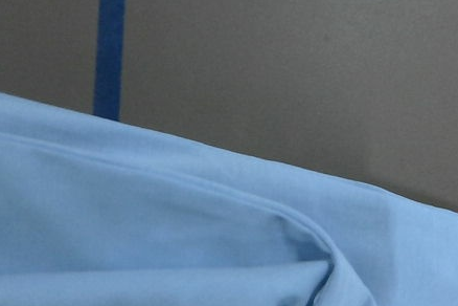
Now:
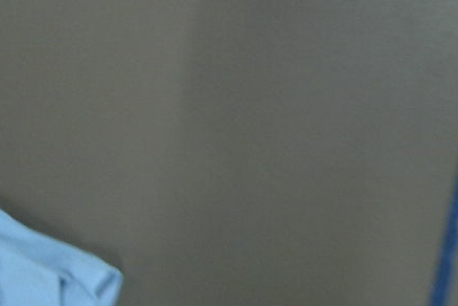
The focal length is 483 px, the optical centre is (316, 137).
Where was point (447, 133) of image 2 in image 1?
out of view
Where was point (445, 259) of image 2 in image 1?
out of view
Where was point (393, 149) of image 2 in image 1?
out of view
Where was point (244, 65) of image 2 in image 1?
out of view
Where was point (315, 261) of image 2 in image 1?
out of view
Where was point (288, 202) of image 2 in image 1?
out of view
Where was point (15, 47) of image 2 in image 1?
out of view
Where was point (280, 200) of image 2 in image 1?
out of view
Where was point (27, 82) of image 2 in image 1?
out of view
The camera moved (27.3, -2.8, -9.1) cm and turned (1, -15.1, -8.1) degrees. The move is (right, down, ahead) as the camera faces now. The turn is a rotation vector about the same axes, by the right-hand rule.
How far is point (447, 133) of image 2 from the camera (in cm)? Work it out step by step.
In image 1: out of view, so can't triangulate
Depth ≈ 27.9 cm
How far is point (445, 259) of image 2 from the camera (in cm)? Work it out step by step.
In image 1: out of view, so can't triangulate
Depth ≈ 27.3 cm
